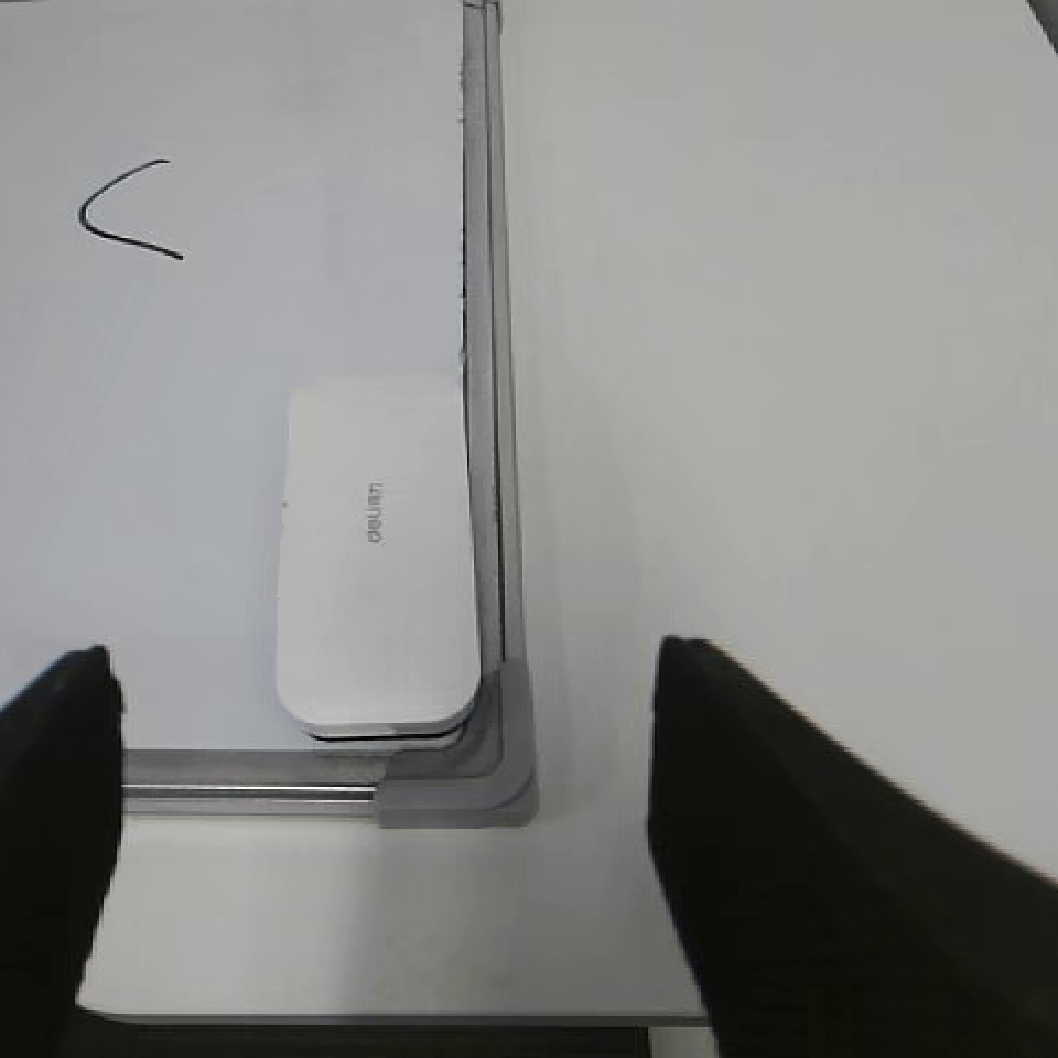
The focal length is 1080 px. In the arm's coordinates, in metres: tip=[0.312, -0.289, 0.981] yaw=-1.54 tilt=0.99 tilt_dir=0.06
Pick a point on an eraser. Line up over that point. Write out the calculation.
Eraser: at (375, 552)
Where the gripper would land: (407, 988)
Error right in the image: about -0.007 m
Error up in the image: about 0.127 m
Image right, in the arm's axes = (cos(yaw), sin(yaw)) = (cos(-1.54), sin(-1.54)) = (0.031, -1.000)
Image up, in the arm's axes = (-sin(yaw), cos(yaw)) = (1.000, 0.031)
Move = error right * image right + error up * image up = -0.007 * (0.031, -1.000) + 0.127 * (1.000, 0.031) = (0.127, 0.011) m
Goal = tip + move = (0.312, -0.289) + (0.127, 0.011) = (0.439, -0.278) m
Distance to move = sqrt(0.127^2 + 0.011^2) = 0.127 m
Lined up before moving (within 0.02 m)? 0.127 >= 0.02, so no
